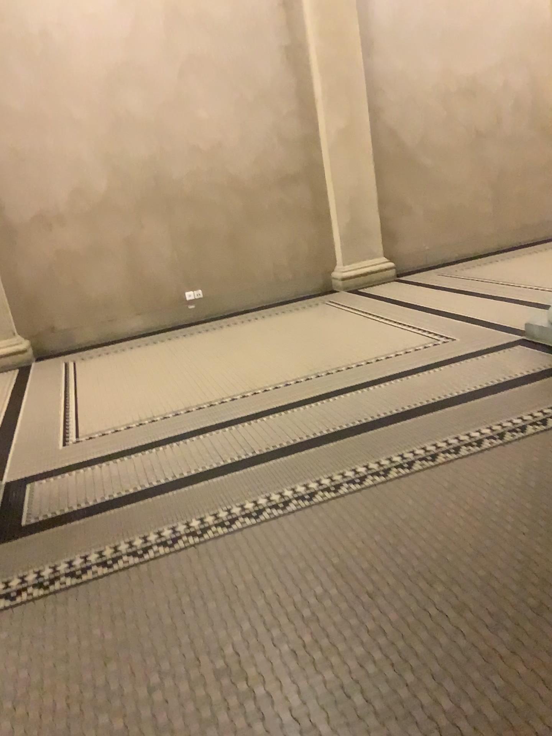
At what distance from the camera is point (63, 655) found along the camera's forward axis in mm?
2004

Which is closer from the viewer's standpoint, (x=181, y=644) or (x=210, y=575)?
(x=181, y=644)

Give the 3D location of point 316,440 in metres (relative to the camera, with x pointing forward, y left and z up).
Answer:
(3.34, -0.23, -0.44)

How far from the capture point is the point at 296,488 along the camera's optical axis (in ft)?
9.16

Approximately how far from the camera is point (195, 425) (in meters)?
3.86

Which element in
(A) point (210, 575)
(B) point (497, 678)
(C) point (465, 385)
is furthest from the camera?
(C) point (465, 385)

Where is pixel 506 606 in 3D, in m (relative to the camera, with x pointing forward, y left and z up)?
(1.89, -0.72, -0.76)

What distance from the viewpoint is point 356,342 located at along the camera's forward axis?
194 inches

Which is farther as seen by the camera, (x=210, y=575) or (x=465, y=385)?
(x=465, y=385)

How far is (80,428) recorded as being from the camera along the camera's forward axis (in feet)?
13.5

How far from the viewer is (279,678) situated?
1771 mm

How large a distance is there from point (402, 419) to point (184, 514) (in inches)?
52.8

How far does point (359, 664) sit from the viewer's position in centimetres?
177

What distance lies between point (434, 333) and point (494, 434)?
1.81 m

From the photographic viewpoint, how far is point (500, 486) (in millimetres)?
2576

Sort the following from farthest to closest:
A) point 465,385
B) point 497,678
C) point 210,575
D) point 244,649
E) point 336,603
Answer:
point 465,385 → point 210,575 → point 336,603 → point 244,649 → point 497,678

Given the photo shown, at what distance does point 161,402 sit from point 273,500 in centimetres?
182

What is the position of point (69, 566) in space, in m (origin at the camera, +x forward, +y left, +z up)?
(2.52, 0.85, -0.85)

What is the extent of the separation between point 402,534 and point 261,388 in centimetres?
213

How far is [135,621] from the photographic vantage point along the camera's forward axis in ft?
6.97

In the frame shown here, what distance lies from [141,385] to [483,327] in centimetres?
269

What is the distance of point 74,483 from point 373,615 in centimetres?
191
